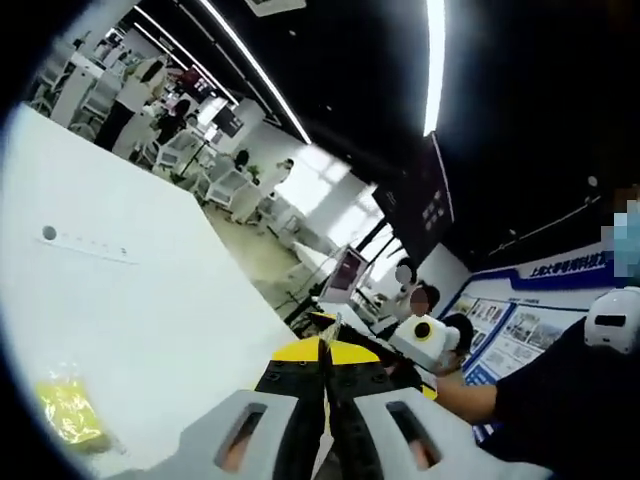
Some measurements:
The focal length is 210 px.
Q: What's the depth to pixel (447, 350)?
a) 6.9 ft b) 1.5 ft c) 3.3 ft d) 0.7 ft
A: d
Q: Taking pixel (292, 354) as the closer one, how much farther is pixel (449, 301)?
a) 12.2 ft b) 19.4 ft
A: a
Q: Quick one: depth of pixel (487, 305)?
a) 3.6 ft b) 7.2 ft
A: b
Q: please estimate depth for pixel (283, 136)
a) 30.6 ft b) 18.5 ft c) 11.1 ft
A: b
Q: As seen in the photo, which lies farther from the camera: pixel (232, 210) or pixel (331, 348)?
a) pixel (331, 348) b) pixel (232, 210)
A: b
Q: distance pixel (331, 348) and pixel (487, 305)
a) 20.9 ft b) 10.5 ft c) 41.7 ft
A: b
